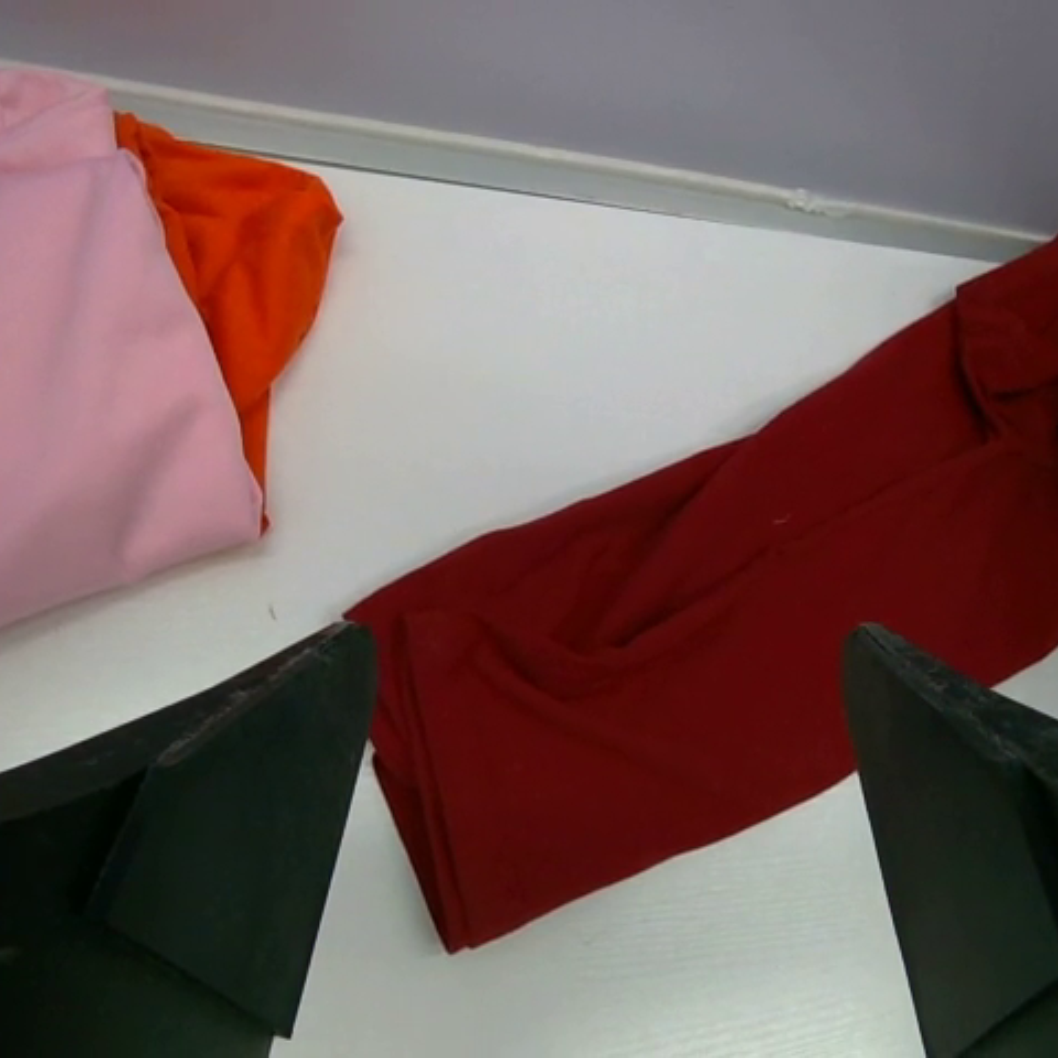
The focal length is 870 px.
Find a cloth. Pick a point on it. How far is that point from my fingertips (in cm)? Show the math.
Where the fingertips would meet: pixel (609, 635), depth ≈ 14.9 cm
Cloth: pixel (91, 472), depth ≈ 32.3 cm
Ahead = object depth - fingertip depth = 32.3 - 14.9 = 17.4 cm
Right of the fingertips ≈ -20.3 cm
Down from the fingertips ≈ -4.2 cm
Straight-line distance = √(ahead² + right² + down²) = √(17.4² + (-20.3)² + (-4.2)²) = 27.1 cm
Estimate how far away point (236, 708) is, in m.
0.101
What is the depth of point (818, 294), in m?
0.537
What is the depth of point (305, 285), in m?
0.406
